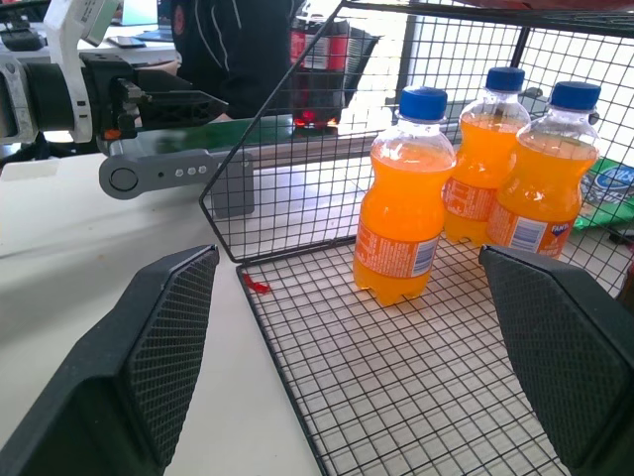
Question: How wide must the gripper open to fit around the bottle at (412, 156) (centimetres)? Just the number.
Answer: 5.0

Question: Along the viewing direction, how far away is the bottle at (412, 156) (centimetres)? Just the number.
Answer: 25.2

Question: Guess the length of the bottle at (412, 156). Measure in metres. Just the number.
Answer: 0.159

